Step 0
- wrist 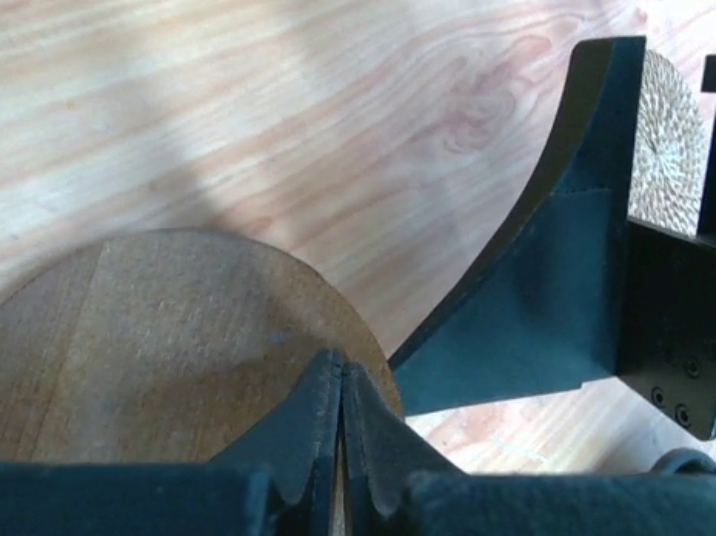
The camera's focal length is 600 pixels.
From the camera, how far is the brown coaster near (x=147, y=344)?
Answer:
13.7 cm
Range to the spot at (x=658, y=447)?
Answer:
28.9 cm
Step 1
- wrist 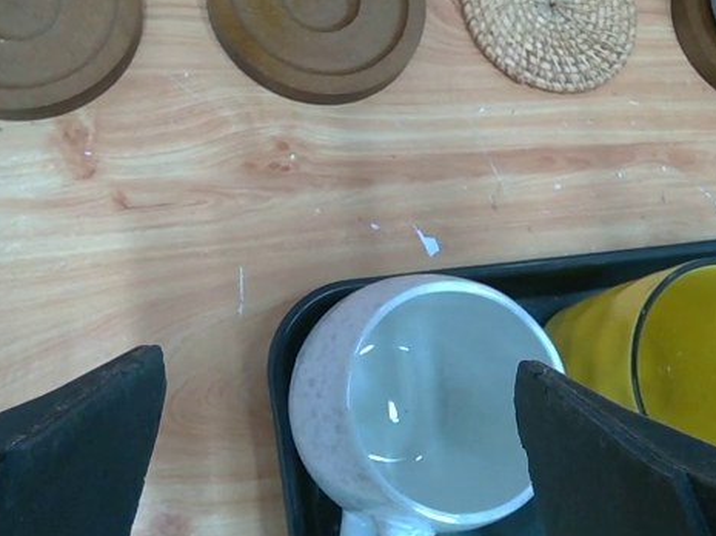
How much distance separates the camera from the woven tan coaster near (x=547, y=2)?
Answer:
33.9 cm
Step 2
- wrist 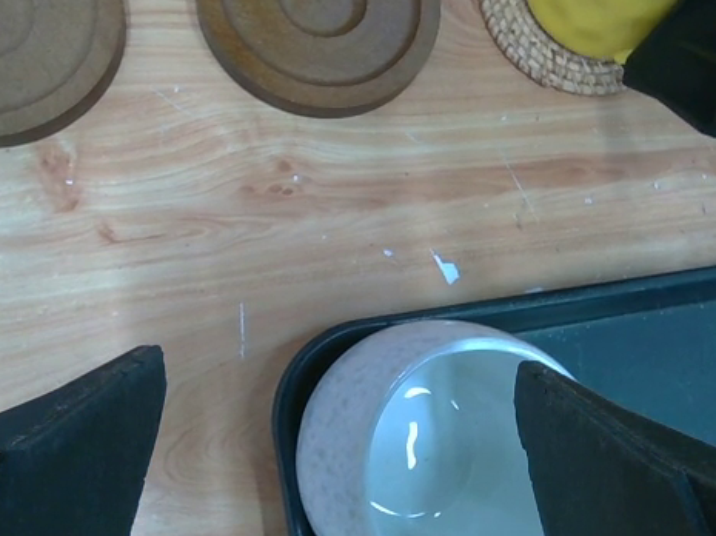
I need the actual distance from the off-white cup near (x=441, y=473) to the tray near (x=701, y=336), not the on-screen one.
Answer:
14.7 cm
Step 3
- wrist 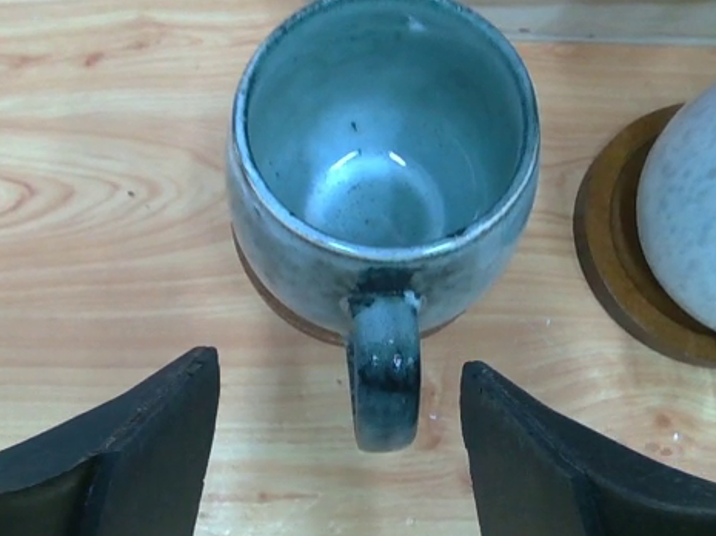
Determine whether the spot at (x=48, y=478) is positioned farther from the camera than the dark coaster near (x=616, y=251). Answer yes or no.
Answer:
no
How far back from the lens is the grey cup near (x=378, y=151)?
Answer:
23.5 cm
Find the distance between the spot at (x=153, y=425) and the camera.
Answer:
9.7 cm
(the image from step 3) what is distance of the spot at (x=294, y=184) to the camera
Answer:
22.7 cm
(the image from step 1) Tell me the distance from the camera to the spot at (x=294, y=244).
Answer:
28.0 cm
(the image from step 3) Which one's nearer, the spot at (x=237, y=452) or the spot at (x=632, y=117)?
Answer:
the spot at (x=237, y=452)
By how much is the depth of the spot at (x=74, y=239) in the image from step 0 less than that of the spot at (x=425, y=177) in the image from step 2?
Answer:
12.6 cm
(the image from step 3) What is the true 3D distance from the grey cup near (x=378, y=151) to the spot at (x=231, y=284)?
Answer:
7.8 cm
